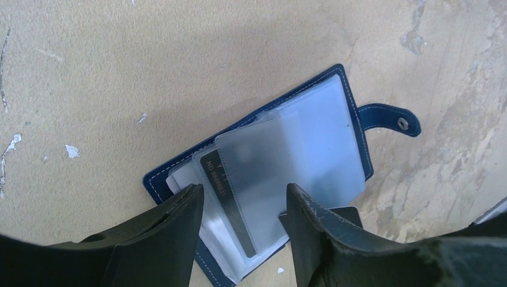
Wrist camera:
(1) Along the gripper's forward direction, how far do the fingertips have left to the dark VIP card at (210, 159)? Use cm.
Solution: 1.5 centimetres
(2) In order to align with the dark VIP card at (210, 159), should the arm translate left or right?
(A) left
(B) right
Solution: A
